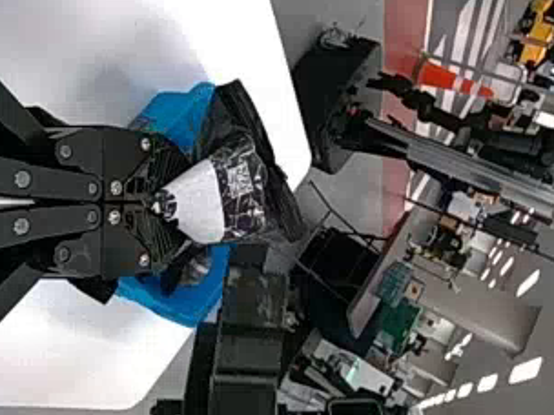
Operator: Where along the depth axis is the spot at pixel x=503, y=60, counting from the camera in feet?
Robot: 25.0 feet, roughly.
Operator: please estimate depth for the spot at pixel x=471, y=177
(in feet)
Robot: About 5.8 feet from the camera.
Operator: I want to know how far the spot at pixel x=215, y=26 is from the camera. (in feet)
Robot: Depth: 1.6 feet.
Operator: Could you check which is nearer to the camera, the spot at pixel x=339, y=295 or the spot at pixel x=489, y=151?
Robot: Going with the spot at pixel x=489, y=151.
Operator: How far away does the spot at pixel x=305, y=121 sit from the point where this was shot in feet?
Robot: It's about 6.1 feet away.
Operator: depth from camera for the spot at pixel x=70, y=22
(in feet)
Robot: Close to 1.2 feet.
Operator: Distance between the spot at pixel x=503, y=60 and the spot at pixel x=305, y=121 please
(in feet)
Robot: It's about 25.6 feet.
